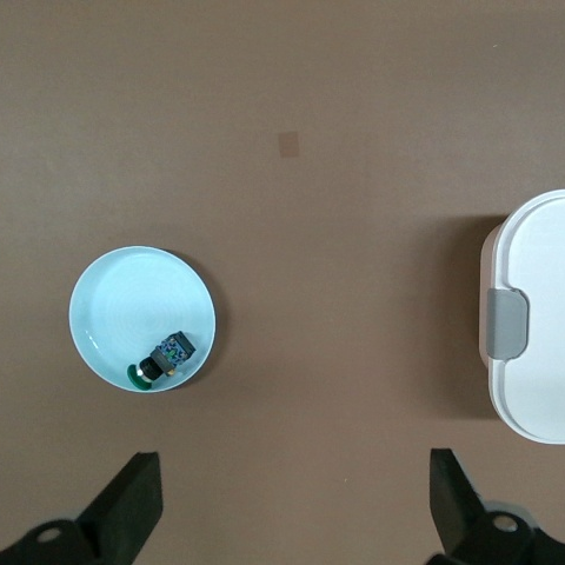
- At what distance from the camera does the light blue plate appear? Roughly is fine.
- Approximately 579 millimeters
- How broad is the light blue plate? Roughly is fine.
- Approximately 189 millimeters
